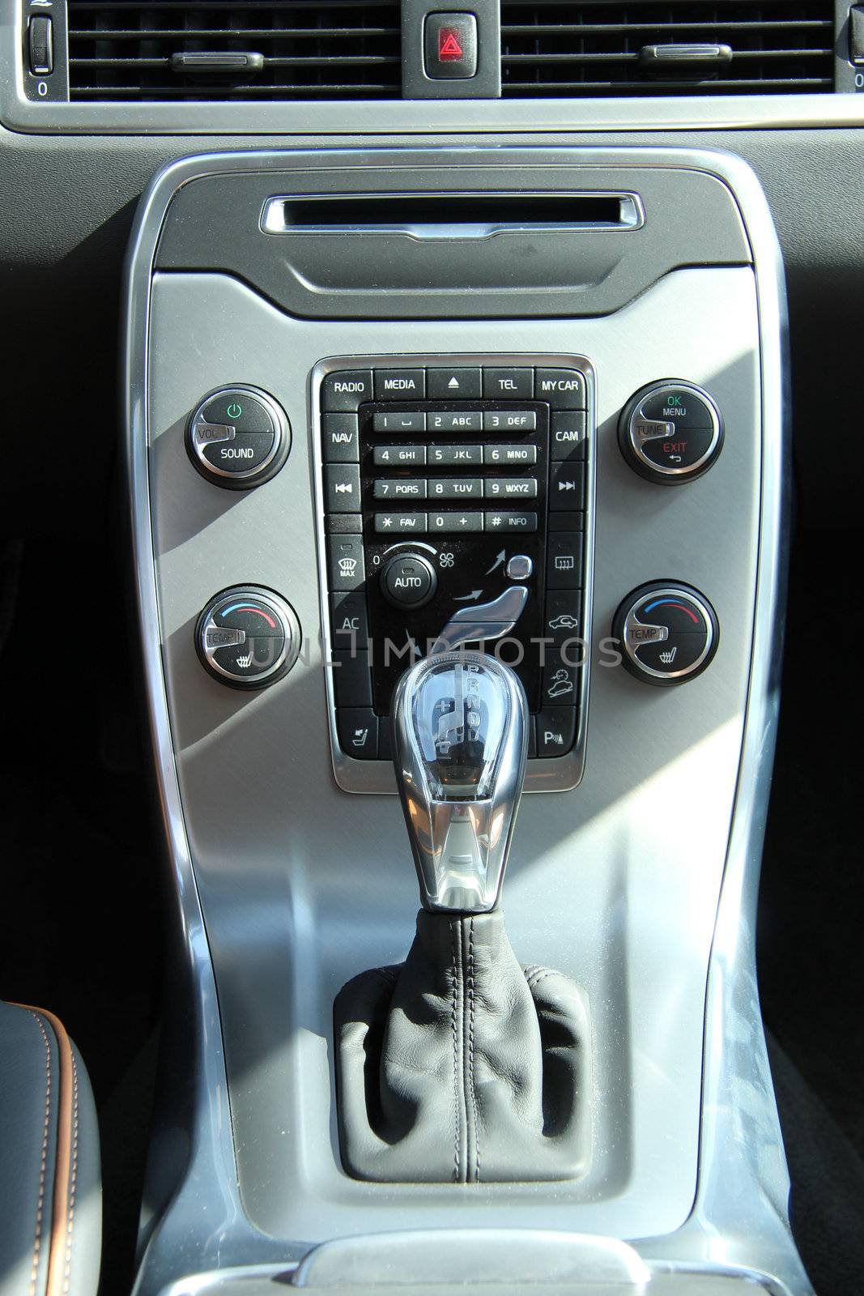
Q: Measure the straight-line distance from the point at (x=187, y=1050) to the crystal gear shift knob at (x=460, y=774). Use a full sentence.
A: In the real scene, the point at (x=187, y=1050) and the crystal gear shift knob at (x=460, y=774) are separated by 6 inches, point to point.
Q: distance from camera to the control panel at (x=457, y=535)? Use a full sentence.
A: The distance between the lens and the control panel at (x=457, y=535) is 28 inches.
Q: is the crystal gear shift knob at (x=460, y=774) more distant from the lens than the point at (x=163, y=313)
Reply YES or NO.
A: NO
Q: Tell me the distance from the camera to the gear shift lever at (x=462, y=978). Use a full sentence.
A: The distance from the camera to the gear shift lever at (x=462, y=978) is 24 inches.
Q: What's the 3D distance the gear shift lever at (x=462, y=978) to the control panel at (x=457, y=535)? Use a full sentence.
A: As the crow flies, the gear shift lever at (x=462, y=978) to the control panel at (x=457, y=535) is 7 inches.
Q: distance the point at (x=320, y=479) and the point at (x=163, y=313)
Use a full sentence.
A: The vector from the point at (x=320, y=479) to the point at (x=163, y=313) has a length of 4 inches.
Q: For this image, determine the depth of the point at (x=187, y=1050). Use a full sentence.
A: The camera sees the point at (x=187, y=1050) at a depth of 26 inches.
